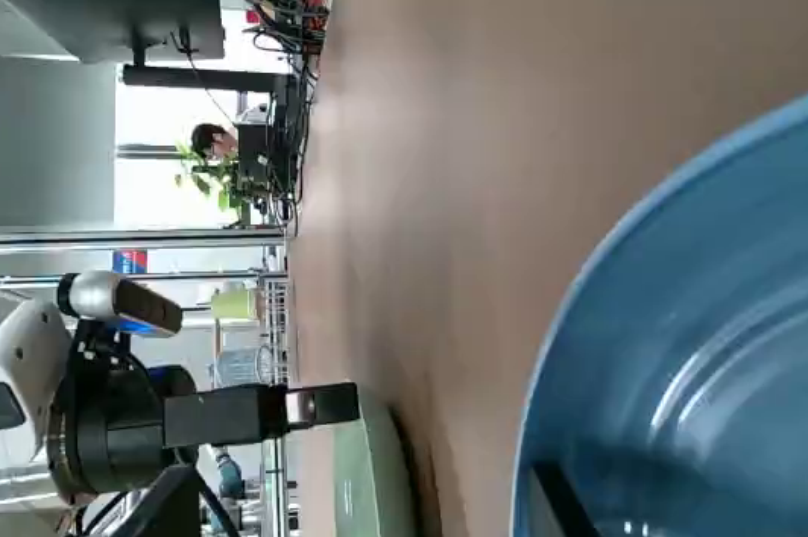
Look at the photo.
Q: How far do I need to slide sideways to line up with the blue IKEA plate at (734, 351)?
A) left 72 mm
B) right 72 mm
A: B
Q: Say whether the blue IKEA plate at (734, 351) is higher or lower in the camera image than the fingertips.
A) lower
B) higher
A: B
